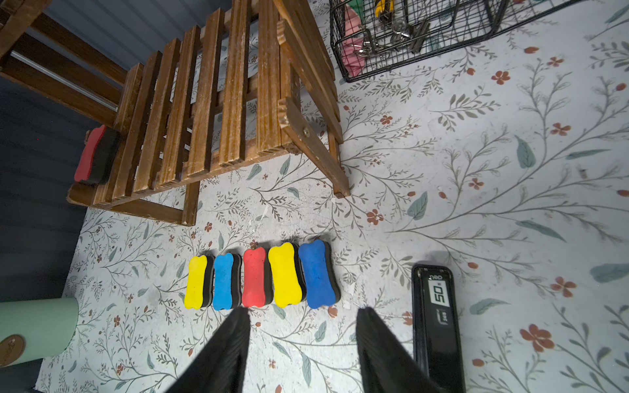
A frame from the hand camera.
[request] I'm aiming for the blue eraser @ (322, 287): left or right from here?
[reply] right
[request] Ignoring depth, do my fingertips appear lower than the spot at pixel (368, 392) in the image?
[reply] no
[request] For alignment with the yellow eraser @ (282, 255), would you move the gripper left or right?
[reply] left
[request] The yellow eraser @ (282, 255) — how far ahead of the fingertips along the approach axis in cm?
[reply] about 16.3 cm
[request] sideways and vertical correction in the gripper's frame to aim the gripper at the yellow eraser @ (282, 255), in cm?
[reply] 3.1 cm to the left; 11.1 cm down
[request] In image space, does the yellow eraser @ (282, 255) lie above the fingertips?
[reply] yes
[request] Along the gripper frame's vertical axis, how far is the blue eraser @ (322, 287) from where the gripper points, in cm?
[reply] 11.7 cm down
